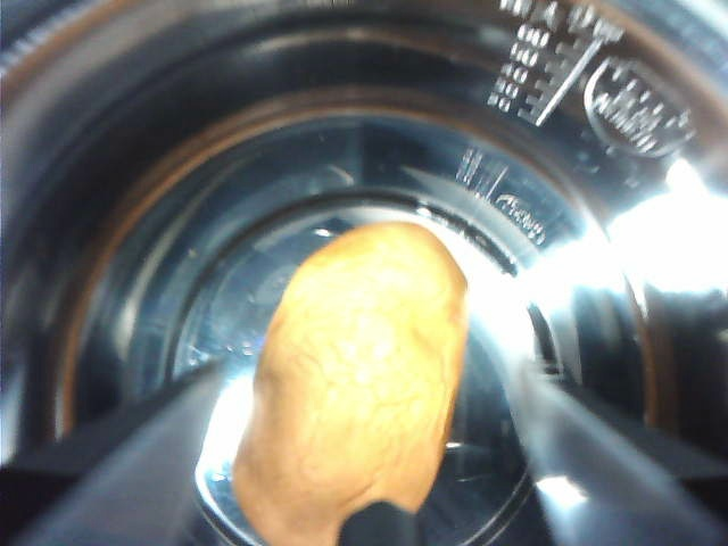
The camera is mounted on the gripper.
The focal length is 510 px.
Which way and how far, horizontally and vertically, to line the fingers up with the orange-brown potato? Use a full sentence. -> The alignment correction needed for the orange-brown potato in the end effector's frame is 2 millimetres left and 19 millimetres up.
depth of the orange-brown potato
Tell me briefly. -> The depth of the orange-brown potato is 105 millimetres.
